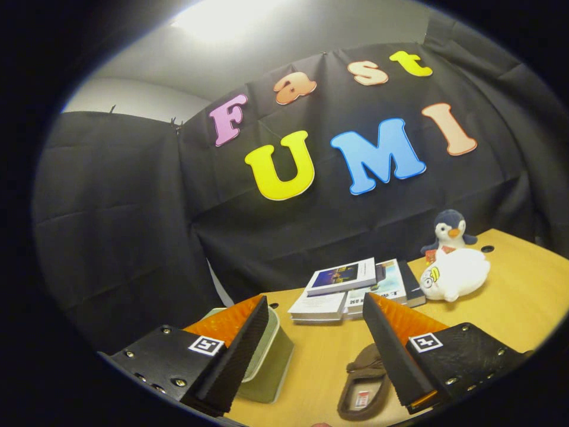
Q: Tell me how far it is between the books seen at (354, 282) and the white plush seen at (456, 274). Give it in meters. Just the number.
A: 0.290
Q: which is deeper the penguin seen at (448, 230) or the point at (182, 314)
A: point at (182, 314)
Q: Say how far the point at (220, 107) is from the penguin seen at (448, 230). Give it in meters. Just the number.
A: 1.400
Q: Of the books seen at (354, 282) and the white plush seen at (456, 274), which has the smaller depth?
A: white plush
Q: how far the point at (270, 101) from the point at (373, 220)
Give it in meters. Just the number.
A: 0.888
Q: Tell me if the point at (270, 101) is farther away than the point at (441, 120). (yes/no)
A: Yes
Q: What is the true 3D distance from the point at (182, 314) to the point at (231, 286)? Give it in meters. Just the number.
A: 0.396
Q: As seen in the photo, which lies farther from the camera: the point at (373, 220) or the point at (231, 286)?
A: point at (231, 286)
